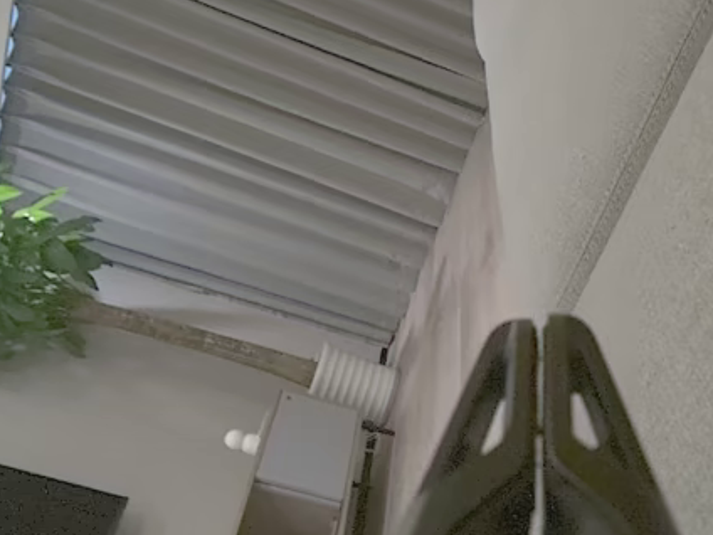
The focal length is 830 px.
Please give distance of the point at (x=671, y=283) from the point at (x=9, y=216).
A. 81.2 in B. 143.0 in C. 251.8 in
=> B
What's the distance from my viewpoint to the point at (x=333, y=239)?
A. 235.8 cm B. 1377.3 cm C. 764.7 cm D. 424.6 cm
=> D
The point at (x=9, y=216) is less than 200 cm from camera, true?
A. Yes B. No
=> B
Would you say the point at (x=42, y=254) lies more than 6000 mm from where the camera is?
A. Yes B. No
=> B
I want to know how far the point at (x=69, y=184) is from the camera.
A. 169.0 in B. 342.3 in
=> A
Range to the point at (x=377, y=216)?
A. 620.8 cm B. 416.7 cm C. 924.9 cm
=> B
